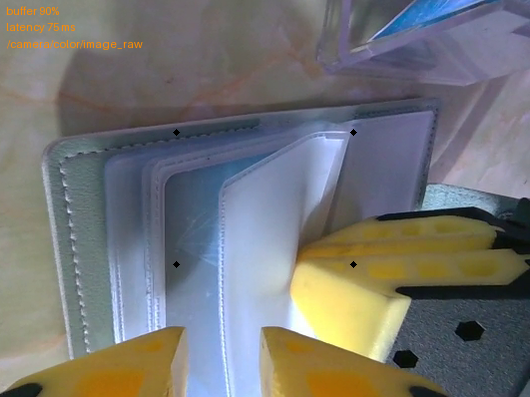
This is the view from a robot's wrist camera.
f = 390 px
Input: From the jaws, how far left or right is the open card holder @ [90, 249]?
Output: Left: 31 millimetres
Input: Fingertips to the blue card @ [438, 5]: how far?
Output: Approx. 101 millimetres
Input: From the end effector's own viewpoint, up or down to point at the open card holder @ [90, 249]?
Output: Up
